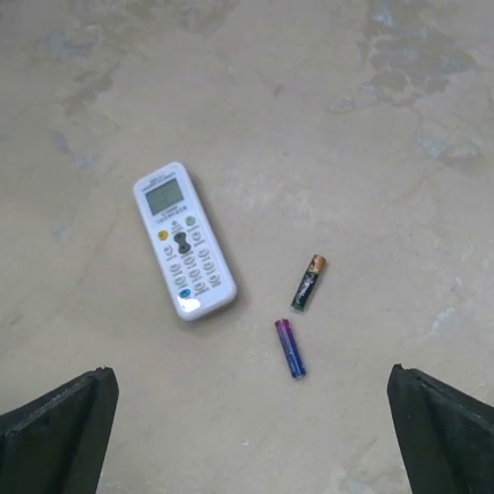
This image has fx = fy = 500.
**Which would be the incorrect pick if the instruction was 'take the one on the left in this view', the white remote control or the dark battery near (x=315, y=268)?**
the dark battery

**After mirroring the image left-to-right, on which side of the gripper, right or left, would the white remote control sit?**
right

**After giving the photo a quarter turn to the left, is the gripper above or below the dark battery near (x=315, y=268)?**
below

